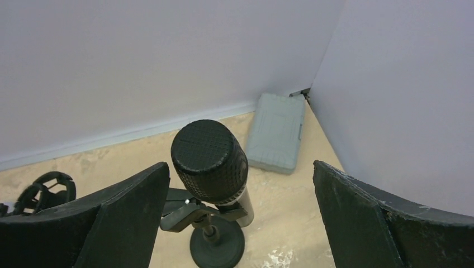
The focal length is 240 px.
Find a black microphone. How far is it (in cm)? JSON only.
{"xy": [208, 154], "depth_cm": 13.0}
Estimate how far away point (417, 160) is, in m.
0.396
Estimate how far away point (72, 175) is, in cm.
55.7
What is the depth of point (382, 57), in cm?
41.9
